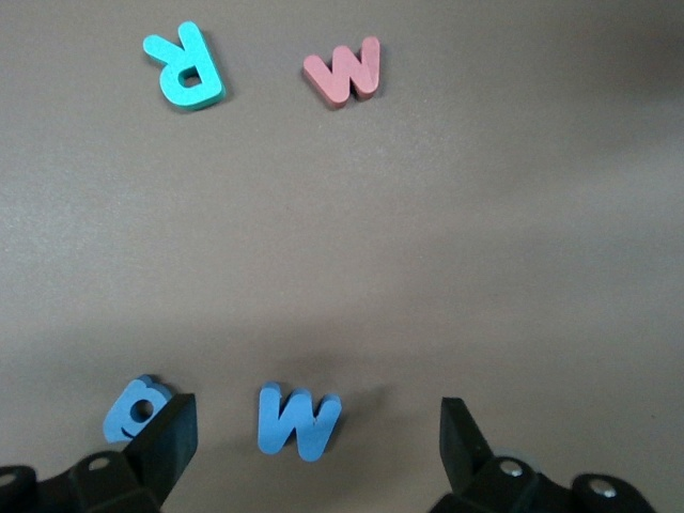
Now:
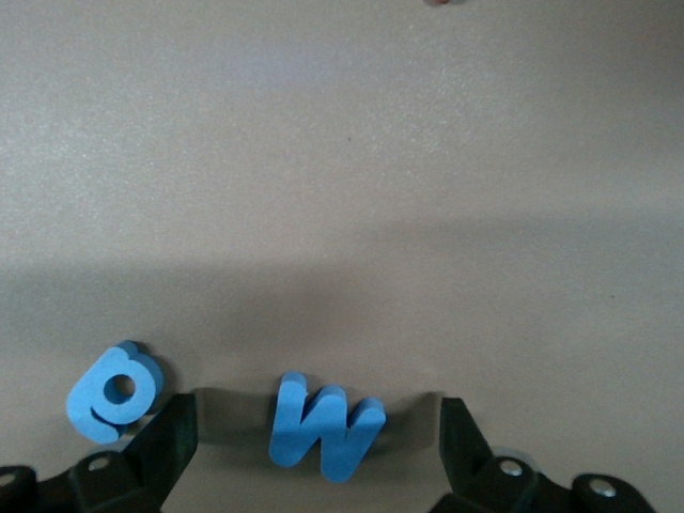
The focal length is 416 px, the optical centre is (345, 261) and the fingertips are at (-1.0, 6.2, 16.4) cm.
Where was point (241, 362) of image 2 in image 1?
[231, 380]
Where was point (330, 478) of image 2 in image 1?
[306, 458]
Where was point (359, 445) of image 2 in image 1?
[324, 430]
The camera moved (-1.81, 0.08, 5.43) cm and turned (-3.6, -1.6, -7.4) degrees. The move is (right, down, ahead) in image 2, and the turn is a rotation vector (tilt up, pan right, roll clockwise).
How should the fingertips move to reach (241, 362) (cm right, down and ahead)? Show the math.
Match in image 1: (231, 380)
Lens distortion: small
Without the rotation = (231, 380) rotated by (3.6, 1.6, 7.4) degrees = (233, 337)
Disparity in y = 337 − 362 = -25 px
Pixels from centre = 337 − 261 = 76 px
Depth = (focal length × move down − pixels from centre × move ahead) ÷ disparity = (416 × 0.08 − 76 × 5.43) ÷ (-25) = (33.28 − 412.68) ÷ (-25) = -379.4 ÷ (-25) = 15.2 cm
Right of the camera = (x − centre x) × depth ÷ focal length = (241 − 345) × 15.2 ÷ 416 = -3.8 cm
Down from the camera = (y − centre y) × depth ÷ focal length = (362 − 261) × 15.2 ÷ 416 = 3.7 cm
From the fingertips = (right, down, depth) − fingertips = (-3.8, 3.7, 15.2) − (-1.0, 6.2, 16.4) = (-2.8, -2.5, -1.2) cm
If I closed now, would that point be between the fingertips? no
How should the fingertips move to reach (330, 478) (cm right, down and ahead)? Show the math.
Match in image 1: (306, 458)
Lens distortion: small
Without the rotation = (306, 458) rotated by (3.6, 1.6, 7.4) degrees = (296, 421)
Disparity in y = 421 − 478 = -57 px
Pixels from centre = 421 − 261 = 160 px
Depth = (focal length × move down − pixels from centre × move ahead) ÷ disparity = (416 × 0.08 − 160 × 5.43) ÷ (-57) = (33.28 − 868.8) ÷ (-57) = -835.52 ÷ (-57) = 14.7 cm
Right of the camera = (x − centre x) × depth ÷ focal length = (330 − 345) × 14.7 ÷ 416 = -0.5 cm
Down from the camera = (y − centre y) × depth ÷ focal length = (478 − 261) × 14.7 ÷ 416 = 7.7 cm
From the fingertips = (right, down, depth) − fingertips = (-0.5, 7.7, 14.7) − (-1.0, 6.2, 16.4) = (0.5, 1.5, -1.7) cm
If I closed now, would that point be between the fingertips? maybe
